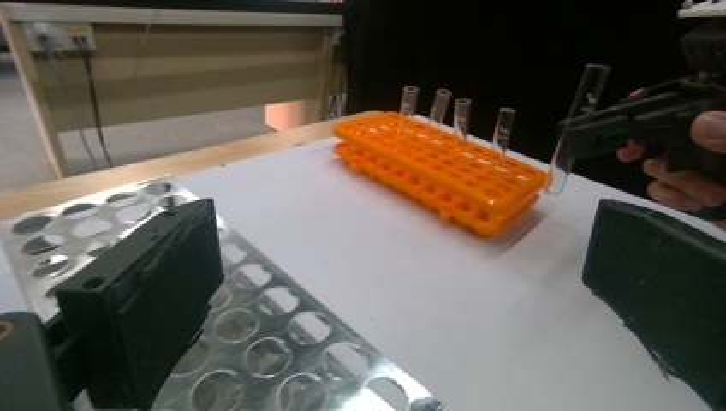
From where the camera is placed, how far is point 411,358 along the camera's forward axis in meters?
0.252

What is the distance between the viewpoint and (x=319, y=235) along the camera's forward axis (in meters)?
0.358

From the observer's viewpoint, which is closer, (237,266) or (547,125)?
(237,266)

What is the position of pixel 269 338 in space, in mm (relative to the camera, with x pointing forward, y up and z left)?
(167, -60, 42)

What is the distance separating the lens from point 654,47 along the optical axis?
0.879 metres

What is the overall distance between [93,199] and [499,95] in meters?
1.209

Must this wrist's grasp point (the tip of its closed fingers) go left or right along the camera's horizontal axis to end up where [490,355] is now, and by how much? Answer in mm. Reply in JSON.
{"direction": "right", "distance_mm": 80}

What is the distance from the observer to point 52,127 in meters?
1.272

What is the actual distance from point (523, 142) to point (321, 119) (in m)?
1.084

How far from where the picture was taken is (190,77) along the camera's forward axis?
1.484 m

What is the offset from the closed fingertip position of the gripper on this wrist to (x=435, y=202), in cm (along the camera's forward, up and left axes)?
(28.6, 0.5, -6.8)

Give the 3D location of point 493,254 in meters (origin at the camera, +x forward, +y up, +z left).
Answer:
(0.361, -0.047, -0.127)

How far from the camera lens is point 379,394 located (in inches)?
5.93

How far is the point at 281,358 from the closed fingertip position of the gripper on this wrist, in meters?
0.091

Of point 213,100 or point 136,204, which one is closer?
point 136,204

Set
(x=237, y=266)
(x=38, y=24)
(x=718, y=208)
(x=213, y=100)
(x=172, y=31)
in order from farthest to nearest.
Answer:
(x=213, y=100)
(x=172, y=31)
(x=38, y=24)
(x=718, y=208)
(x=237, y=266)

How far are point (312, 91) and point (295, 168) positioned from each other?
5.007ft

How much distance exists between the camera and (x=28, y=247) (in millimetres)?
197

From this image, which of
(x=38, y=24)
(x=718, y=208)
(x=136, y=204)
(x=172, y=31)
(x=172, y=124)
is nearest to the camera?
(x=136, y=204)

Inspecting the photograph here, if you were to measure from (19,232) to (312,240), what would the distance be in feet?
0.672

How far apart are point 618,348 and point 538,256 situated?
108mm

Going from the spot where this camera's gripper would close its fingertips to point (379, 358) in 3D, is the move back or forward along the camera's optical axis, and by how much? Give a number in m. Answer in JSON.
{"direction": "forward", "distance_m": 0.054}

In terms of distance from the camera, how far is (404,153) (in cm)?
43.3

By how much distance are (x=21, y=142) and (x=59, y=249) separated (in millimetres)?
2382

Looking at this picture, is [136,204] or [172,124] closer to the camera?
[136,204]

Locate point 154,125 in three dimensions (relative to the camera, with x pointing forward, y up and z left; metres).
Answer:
(2.213, 0.479, 1.244)

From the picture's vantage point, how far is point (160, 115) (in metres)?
1.477
